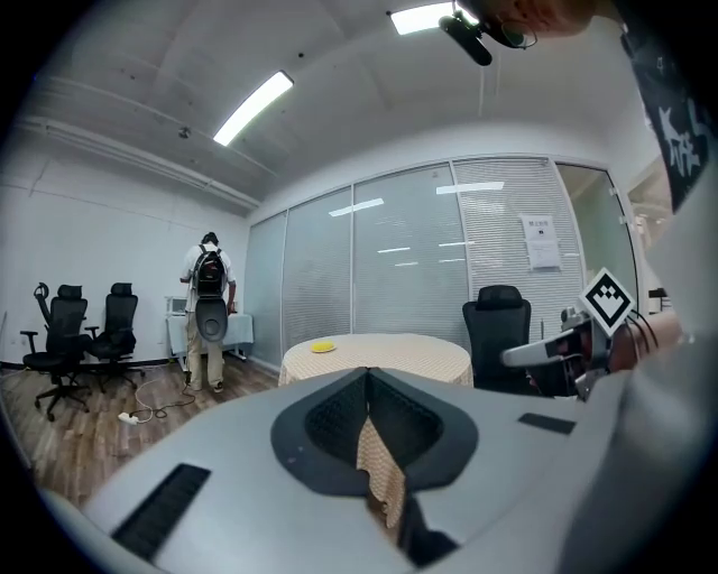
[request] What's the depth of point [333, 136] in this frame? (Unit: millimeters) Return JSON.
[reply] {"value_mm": 2051}
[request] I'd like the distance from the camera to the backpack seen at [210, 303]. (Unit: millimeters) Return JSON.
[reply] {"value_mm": 1312}
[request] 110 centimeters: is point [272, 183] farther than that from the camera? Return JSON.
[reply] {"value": true}
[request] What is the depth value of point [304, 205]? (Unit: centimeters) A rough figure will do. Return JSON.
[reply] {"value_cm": 215}
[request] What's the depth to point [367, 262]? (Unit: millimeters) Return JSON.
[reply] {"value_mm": 1672}
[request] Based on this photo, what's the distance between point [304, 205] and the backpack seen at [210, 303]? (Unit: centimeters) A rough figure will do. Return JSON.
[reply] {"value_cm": 167}
